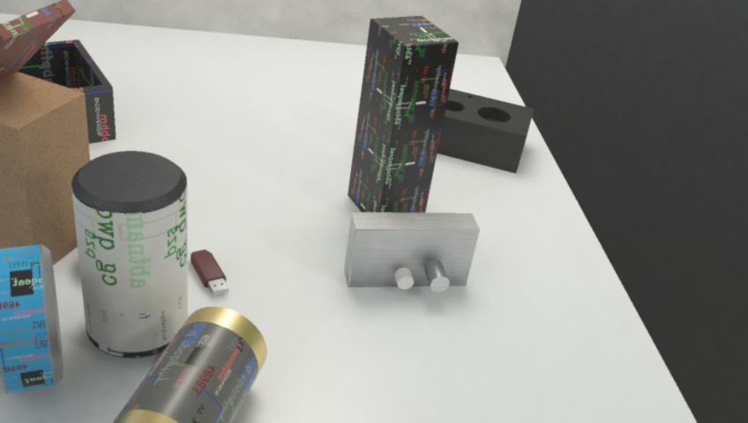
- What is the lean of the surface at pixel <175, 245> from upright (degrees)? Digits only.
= 0
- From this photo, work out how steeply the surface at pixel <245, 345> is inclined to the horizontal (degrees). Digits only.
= 45
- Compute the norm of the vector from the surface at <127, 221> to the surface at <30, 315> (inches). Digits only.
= 3
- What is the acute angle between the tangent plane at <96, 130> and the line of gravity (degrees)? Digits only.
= 0
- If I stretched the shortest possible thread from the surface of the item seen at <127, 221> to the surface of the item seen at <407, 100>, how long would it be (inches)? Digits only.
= 7
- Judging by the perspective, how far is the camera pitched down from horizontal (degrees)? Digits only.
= 33
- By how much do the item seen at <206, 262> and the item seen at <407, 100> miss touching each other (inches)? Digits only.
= 6
